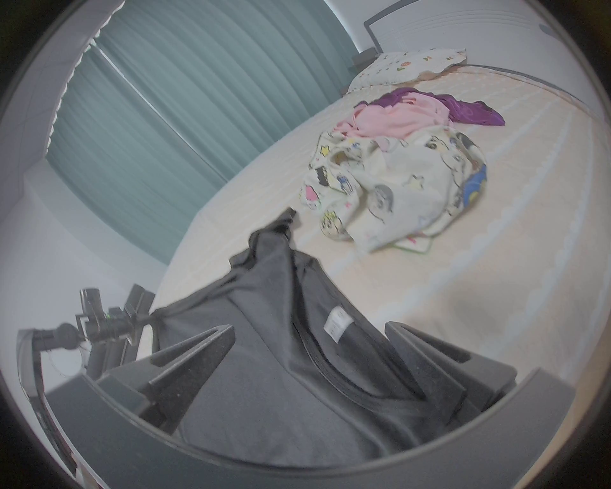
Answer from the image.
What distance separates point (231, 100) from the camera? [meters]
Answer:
Estimated at 1.015 meters.
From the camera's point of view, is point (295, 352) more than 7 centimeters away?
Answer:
yep
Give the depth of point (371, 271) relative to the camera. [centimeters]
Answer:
Roughly 16.9 centimeters.
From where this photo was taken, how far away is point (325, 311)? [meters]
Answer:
Its depth is about 0.169 meters.
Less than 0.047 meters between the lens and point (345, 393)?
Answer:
nope
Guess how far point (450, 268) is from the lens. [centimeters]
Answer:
Depth: 12.1 centimeters.
